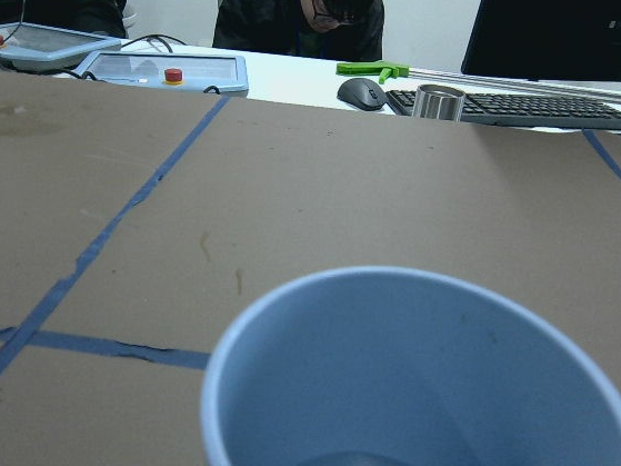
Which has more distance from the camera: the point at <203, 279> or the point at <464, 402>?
The point at <203, 279> is deeper.
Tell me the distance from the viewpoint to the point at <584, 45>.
The point at <584, 45> sits about 63.9 centimetres away.
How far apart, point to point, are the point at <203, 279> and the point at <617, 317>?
approx 23.8 centimetres
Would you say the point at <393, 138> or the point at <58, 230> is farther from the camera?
The point at <393, 138> is further.
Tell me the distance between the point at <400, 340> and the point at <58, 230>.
About 26.7 centimetres, straight-line.
